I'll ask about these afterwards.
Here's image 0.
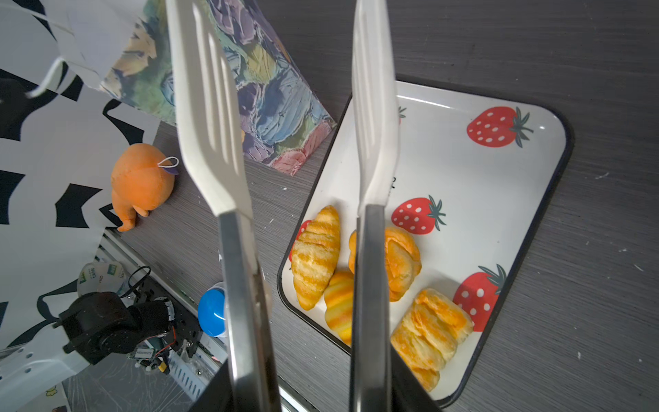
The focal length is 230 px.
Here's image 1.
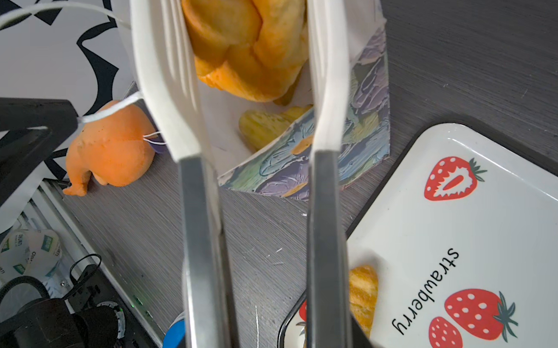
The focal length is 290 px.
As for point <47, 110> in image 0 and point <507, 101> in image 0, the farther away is point <47, 110> in image 0.
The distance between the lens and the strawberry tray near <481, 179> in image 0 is 282 millimeters.
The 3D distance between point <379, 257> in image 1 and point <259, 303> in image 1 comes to 169 millimeters.
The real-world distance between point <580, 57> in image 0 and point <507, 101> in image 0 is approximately 84 millimeters.
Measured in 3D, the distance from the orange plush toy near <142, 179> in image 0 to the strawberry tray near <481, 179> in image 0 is 553 millimeters.
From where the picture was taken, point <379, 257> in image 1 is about 353 millimeters away.
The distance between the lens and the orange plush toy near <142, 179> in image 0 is 439 millimeters.
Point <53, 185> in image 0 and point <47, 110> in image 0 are 147 millimeters apart.
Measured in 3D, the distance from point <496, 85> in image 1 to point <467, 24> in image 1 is 86 millimeters.
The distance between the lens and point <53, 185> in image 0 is 500 millimeters.
